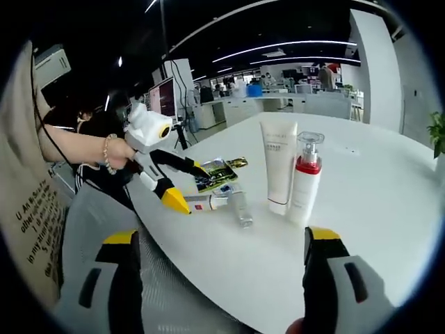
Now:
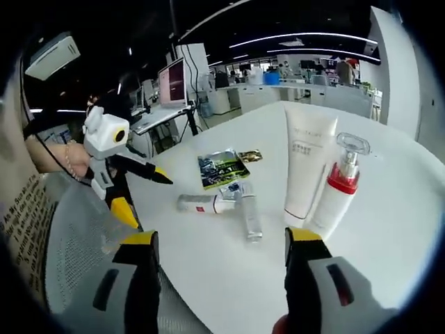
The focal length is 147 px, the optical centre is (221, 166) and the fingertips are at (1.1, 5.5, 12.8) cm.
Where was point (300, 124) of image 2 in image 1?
[270, 129]
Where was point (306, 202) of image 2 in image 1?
[285, 189]
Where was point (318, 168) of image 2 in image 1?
[287, 160]
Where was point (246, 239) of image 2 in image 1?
[239, 226]
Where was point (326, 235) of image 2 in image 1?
[306, 214]
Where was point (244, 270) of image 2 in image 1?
[240, 250]
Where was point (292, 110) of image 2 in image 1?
[264, 119]
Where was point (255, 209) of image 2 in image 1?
[245, 202]
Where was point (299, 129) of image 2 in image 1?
[270, 133]
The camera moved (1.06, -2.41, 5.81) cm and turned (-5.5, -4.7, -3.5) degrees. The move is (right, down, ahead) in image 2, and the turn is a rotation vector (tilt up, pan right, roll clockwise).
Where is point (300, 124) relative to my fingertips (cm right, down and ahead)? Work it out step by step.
In image 1: (270, 129)
Lens distortion: too large to triangulate
Depth by eye ≈ 13.4 cm
Right of the camera ≈ 8.3 cm
Down from the camera ≈ -4.4 cm
Offset = (right, down, depth) - fingertips = (8.3, -4.4, 13.4) - (1.1, 5.5, 12.8) = (7.2, -9.9, 0.6) cm
Between the fingers? no
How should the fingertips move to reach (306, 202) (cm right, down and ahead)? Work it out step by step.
In image 1: (285, 189)
Lens distortion: too large to triangulate
Depth by eye ≈ 16.8 cm
Right of the camera ≈ 11.5 cm
Down from the camera ≈ 4.9 cm
Offset = (right, down, depth) - fingertips = (11.5, 4.9, 16.8) - (1.1, 5.5, 12.8) = (10.4, -0.6, 4.0) cm
Between the fingers? no
